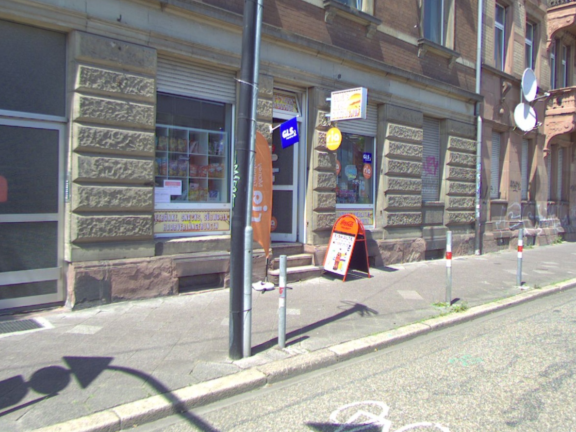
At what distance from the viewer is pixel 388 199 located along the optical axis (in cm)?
1024

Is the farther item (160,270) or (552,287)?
(552,287)

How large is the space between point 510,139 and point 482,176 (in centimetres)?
221

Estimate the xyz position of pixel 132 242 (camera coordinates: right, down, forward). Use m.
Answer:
(-2.08, 0.34, 6.33)

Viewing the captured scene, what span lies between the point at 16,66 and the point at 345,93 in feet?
17.0

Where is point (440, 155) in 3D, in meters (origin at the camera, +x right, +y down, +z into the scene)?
(3.75, -1.45, 12.09)

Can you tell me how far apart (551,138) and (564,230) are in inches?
128

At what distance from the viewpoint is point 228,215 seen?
25.5ft

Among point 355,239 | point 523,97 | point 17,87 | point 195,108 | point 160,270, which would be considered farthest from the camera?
point 523,97

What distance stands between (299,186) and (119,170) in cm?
377

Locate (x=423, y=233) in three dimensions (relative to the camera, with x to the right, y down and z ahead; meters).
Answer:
(3.08, 0.38, 11.25)

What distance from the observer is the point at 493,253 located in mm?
12970

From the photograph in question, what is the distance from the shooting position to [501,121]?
14.0 metres

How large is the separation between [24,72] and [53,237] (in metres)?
1.93

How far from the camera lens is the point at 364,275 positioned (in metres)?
8.86

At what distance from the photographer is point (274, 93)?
8.58 m

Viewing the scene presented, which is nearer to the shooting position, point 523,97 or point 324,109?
point 324,109

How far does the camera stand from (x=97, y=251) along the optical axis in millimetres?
5977

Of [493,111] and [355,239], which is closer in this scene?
[355,239]

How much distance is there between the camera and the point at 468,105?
12589 millimetres

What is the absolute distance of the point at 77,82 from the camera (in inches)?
225

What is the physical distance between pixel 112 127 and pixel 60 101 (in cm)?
69

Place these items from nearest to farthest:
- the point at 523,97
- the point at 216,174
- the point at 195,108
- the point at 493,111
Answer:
1. the point at 216,174
2. the point at 195,108
3. the point at 493,111
4. the point at 523,97
